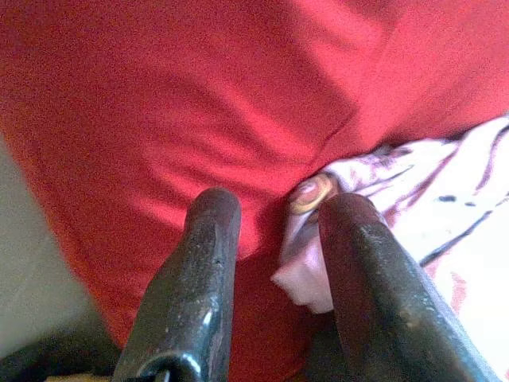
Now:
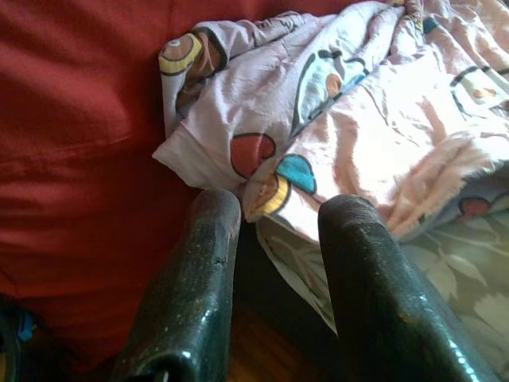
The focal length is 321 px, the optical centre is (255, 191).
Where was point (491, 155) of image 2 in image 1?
out of view
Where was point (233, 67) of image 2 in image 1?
hidden
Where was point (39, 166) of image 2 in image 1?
hidden
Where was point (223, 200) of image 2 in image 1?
on the gripper
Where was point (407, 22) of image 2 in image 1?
out of view
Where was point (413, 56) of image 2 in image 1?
out of view
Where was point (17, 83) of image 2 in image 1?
hidden
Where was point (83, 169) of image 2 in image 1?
hidden
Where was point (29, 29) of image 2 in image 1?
hidden
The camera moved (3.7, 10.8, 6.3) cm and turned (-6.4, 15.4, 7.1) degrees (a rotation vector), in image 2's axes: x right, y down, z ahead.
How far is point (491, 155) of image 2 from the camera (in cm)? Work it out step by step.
In image 1: out of view, so can't triangulate
Estimated depth ≈ 27.6 cm
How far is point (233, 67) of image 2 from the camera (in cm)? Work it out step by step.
In image 1: hidden, so can't triangulate
Estimated depth ≈ 38.2 cm
